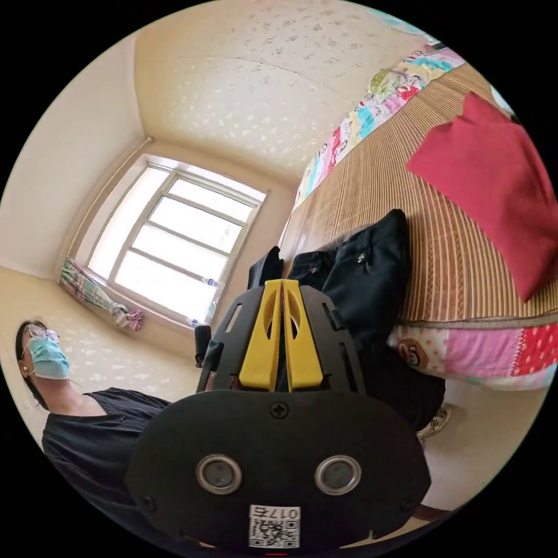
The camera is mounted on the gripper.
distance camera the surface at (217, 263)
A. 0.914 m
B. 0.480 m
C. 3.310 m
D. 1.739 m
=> D
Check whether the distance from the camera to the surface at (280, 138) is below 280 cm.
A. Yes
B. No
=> A
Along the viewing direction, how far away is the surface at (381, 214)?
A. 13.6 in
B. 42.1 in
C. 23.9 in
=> A
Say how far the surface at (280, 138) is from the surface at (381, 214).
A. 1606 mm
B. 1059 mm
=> A
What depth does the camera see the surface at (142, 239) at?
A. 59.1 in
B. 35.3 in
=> A
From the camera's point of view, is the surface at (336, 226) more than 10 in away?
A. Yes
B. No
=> A
